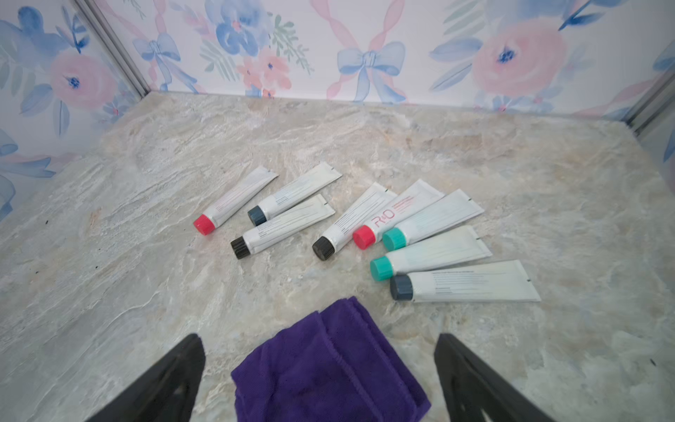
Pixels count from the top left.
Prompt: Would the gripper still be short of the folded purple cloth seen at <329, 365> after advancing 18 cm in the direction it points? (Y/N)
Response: N.

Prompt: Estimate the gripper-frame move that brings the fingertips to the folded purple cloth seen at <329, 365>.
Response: 0.2 cm to the right, 16.9 cm down, 9.9 cm forward.

